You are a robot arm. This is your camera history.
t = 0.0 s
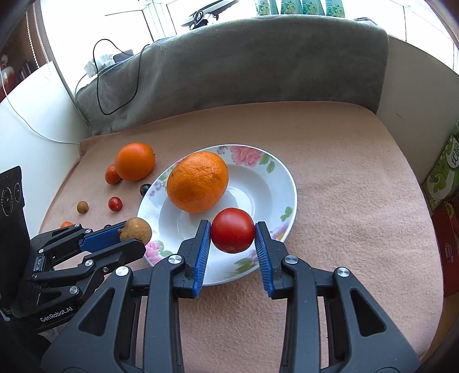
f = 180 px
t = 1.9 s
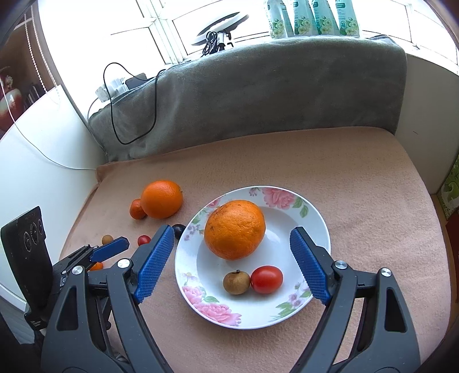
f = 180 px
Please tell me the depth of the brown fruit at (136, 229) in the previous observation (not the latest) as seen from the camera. 12.5 cm
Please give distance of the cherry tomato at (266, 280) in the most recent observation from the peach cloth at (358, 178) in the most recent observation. 19.9 cm
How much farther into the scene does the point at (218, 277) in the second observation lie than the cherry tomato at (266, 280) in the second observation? 3.9 cm
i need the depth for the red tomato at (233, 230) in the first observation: 11.1 cm
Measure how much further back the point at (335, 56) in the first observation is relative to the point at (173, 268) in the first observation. 13.8 cm
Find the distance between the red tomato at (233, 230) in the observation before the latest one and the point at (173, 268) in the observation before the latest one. 4.9 cm
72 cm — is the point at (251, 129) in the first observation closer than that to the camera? Yes
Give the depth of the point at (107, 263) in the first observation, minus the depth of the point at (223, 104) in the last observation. -20.5 cm
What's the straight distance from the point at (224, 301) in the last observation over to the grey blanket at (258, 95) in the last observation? 30.7 cm
